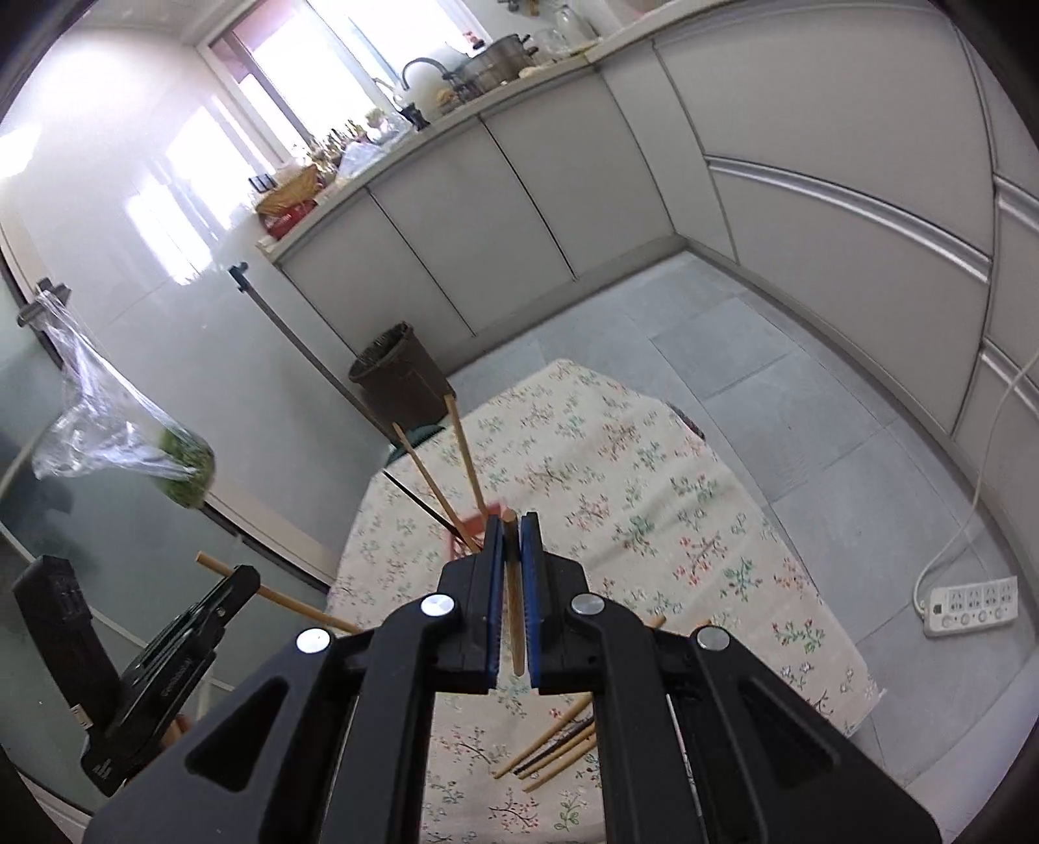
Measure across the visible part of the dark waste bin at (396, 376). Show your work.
Real size ≈ 25.9 cm
Edges: (367, 406), (434, 362)
Apparent size = √((434 − 367)² + (406 − 362)²) = 80 px
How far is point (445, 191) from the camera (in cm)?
105.3
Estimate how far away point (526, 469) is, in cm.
55.4
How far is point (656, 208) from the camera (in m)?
1.147
